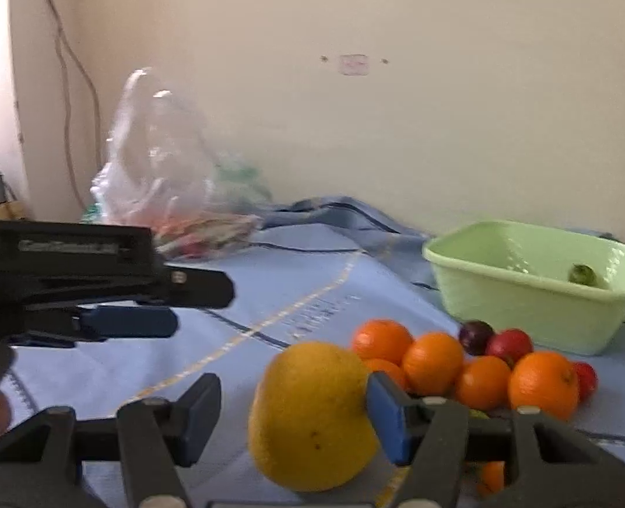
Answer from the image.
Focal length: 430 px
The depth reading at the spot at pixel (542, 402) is 188 mm.
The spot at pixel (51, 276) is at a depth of 125 mm.
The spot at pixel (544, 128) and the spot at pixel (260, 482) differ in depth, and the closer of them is the spot at pixel (260, 482).
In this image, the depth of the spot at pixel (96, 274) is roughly 134 mm.
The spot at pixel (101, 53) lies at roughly 681 mm from the camera.
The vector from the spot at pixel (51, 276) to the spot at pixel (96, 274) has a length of 16 mm.
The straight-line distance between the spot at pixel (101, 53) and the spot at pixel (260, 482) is 783 mm.
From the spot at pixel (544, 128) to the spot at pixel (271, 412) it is 411 mm.
